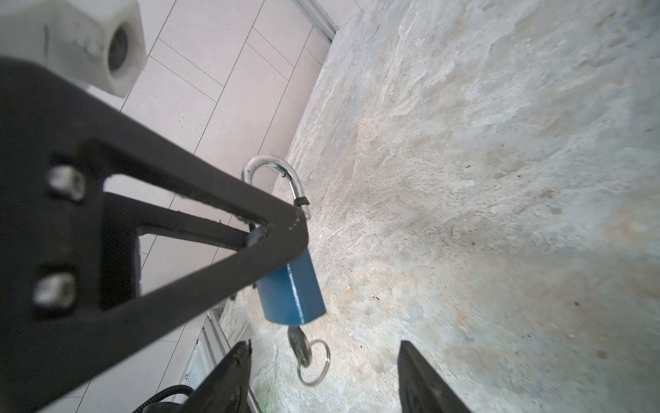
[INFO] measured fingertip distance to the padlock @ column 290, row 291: 1.2 in.
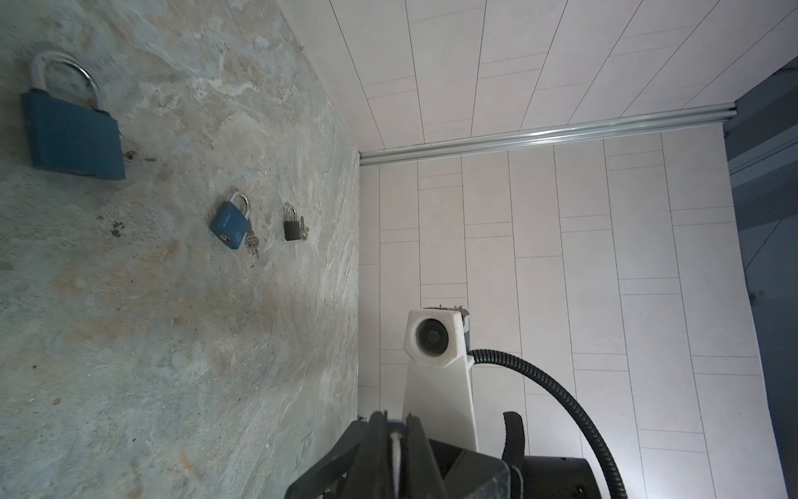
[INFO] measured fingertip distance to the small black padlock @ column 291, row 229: 15.0 in.
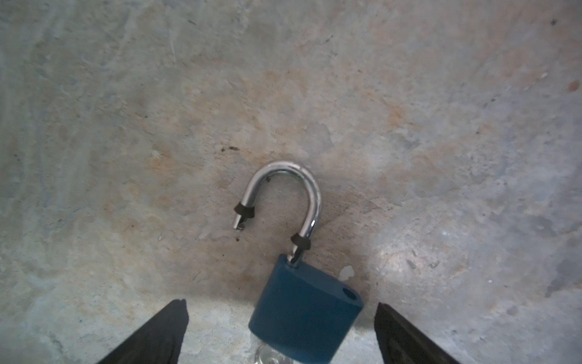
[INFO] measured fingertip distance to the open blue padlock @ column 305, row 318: 0.5 in.
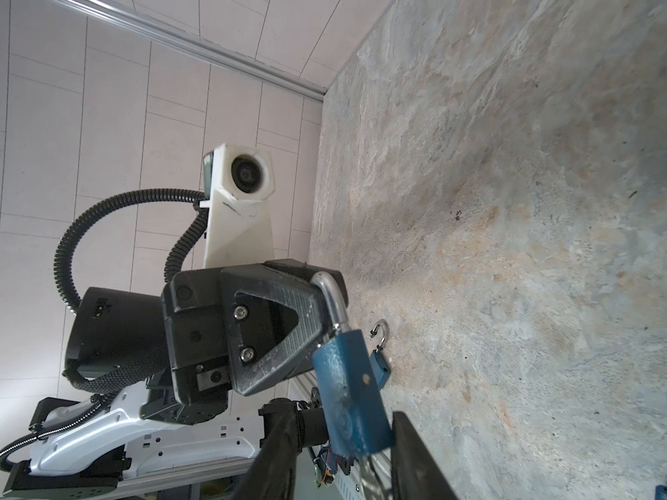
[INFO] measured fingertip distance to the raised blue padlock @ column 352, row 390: 0.5 in.
